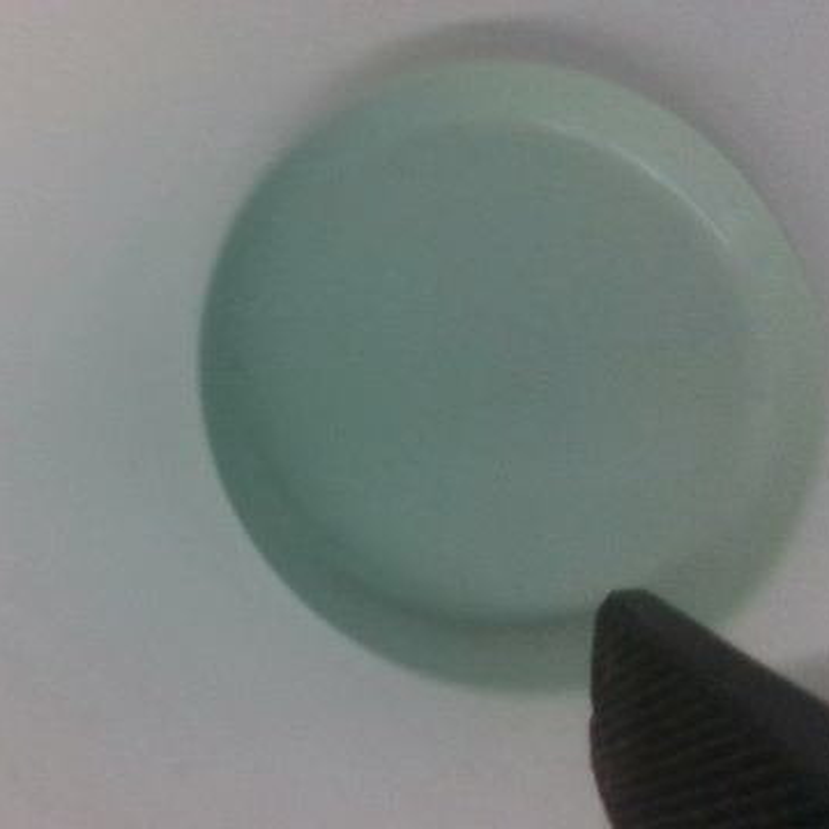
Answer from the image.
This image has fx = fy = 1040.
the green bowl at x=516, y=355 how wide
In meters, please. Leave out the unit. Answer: 0.193
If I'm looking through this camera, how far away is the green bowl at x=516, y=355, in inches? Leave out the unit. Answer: 12.9
